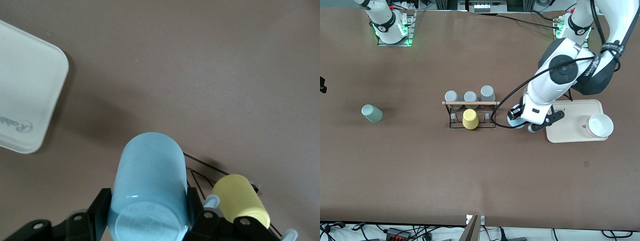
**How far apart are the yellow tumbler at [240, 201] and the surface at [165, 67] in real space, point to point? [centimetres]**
26.9 cm

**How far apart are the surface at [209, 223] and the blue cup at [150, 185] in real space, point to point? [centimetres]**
4.3 cm

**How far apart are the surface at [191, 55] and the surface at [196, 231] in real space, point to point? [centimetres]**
34.2 cm

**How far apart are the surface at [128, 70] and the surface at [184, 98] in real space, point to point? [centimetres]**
12.6 cm

